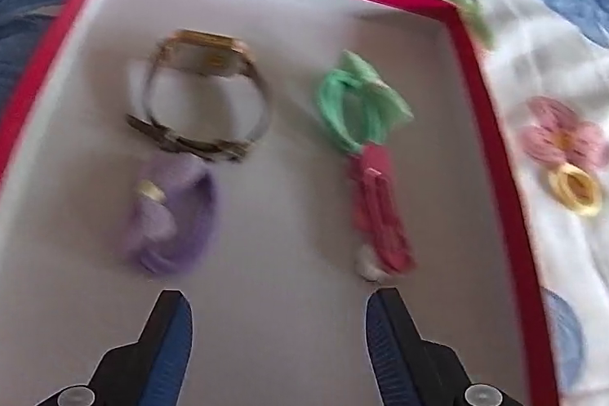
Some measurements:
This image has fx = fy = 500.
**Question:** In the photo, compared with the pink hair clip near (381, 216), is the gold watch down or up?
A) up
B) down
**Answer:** A

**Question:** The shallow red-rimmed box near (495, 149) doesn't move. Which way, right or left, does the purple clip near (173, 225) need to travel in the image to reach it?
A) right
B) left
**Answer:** A

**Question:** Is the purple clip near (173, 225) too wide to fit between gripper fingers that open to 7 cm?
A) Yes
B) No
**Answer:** B

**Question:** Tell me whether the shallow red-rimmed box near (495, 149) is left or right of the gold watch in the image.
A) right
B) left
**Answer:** A

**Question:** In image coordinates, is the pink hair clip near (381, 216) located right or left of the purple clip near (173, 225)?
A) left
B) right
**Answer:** B

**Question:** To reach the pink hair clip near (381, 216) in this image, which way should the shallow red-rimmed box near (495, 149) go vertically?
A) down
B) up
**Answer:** A

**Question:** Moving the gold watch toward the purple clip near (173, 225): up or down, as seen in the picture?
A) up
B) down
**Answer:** B

